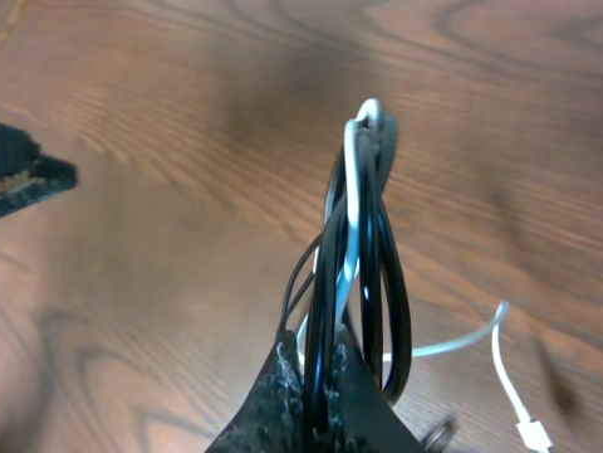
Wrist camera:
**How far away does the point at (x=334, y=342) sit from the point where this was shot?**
8.7 cm

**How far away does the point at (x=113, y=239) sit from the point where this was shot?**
48.2 cm

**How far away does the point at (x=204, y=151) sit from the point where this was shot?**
45.9 cm

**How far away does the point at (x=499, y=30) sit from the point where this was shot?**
34.7 cm

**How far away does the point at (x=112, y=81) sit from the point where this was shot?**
57.8 cm

